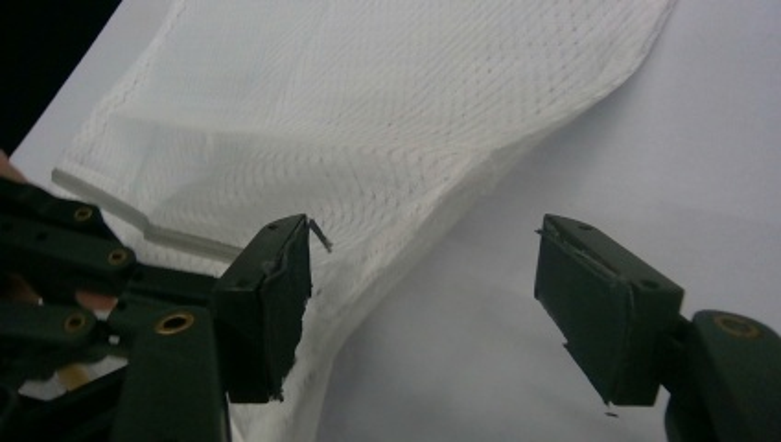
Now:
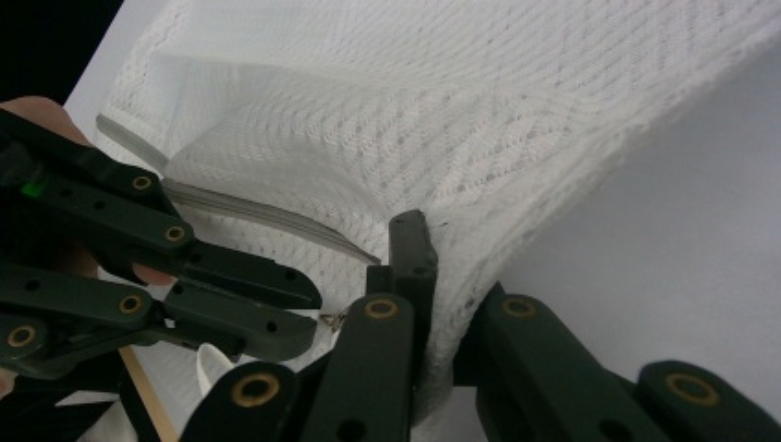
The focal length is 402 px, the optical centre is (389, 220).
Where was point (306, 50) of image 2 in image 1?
[261, 116]
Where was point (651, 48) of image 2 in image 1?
[501, 121]
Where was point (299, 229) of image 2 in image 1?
hidden
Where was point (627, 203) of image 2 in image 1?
[493, 222]
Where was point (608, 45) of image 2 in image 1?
[477, 118]
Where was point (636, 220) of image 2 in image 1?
[499, 232]
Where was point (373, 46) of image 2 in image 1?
[316, 114]
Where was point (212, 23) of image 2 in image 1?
[175, 90]
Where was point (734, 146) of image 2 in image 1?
[551, 182]
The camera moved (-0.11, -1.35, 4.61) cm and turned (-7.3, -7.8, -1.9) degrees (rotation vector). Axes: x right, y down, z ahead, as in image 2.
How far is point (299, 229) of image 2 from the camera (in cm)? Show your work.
In image 1: hidden, so can't triangulate
Depth ≈ 16.5 cm
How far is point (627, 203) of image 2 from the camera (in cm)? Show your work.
In image 1: (493, 222)
Lens distortion: small
Corrected for the turn = (493, 222) rotated by (7.3, 7.8, 1.9) degrees = (556, 174)
Parallax in x = 556 - 627 = -71 px
Pixels from centre = 556 - 389 = 167 px
Depth = (focal length · move right - pixels from centre · move ahead) / parallax = (402 · (-0.11) - 167 · 4.61) / (-71) = (-44.22 - 769.87) / (-71) = -814.09 / (-71) = 11.5 cm
